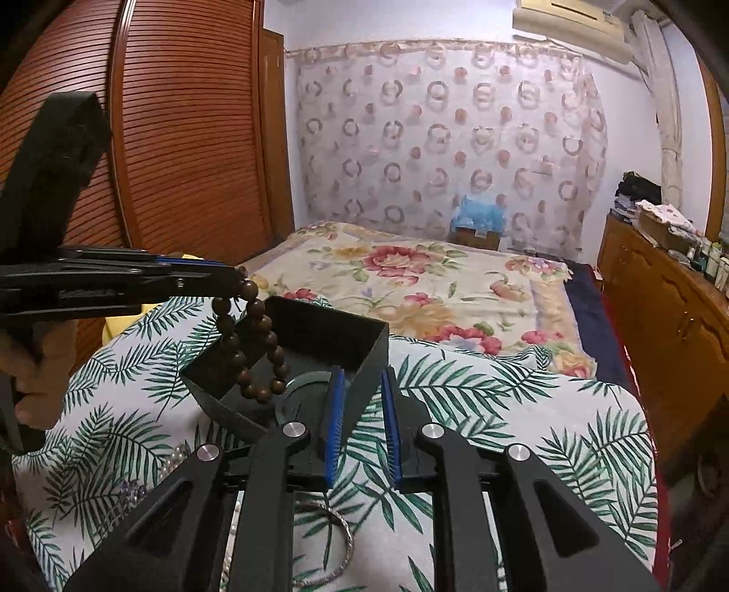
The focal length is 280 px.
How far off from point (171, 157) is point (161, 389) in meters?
0.895

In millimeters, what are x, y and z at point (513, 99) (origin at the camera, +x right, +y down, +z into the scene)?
(979, -1354, 1250)

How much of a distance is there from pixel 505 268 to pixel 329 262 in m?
0.735

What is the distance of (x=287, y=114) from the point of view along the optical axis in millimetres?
1796

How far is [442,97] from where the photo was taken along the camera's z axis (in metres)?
1.435

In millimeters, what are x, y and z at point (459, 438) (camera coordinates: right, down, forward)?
(29, 39, 74)

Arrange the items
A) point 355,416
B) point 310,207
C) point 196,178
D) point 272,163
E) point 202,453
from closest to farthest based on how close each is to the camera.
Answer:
point 202,453, point 355,416, point 196,178, point 272,163, point 310,207

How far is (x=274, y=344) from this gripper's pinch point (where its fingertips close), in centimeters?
8.8

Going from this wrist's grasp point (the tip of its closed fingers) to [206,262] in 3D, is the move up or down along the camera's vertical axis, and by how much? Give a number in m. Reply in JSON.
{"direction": "up", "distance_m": 0.062}

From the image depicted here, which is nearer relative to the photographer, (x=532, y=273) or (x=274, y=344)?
(x=274, y=344)

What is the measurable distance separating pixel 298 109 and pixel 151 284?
233.8 centimetres

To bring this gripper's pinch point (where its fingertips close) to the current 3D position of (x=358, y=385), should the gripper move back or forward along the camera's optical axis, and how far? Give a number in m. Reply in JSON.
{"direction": "forward", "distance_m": 0.059}

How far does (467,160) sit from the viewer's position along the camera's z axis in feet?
5.329

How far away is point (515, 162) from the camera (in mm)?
1489

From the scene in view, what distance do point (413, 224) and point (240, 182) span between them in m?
1.306

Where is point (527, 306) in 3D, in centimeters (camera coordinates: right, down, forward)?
(55.2, -0.3, 82.7)

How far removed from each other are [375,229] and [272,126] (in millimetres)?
1144

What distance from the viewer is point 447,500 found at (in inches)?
2.06

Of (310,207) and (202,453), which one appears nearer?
(202,453)

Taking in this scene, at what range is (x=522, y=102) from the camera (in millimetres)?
1234

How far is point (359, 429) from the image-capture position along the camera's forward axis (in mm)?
207

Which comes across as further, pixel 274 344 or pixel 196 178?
pixel 196 178

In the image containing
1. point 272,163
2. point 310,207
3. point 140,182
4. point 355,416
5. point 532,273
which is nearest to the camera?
point 355,416

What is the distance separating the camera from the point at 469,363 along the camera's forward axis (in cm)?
25.3

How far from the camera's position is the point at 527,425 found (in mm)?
191

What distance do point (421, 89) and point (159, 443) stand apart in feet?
6.954

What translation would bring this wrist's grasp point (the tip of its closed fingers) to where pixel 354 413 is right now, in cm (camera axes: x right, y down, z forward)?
(-0.7, 4.1, 6.7)
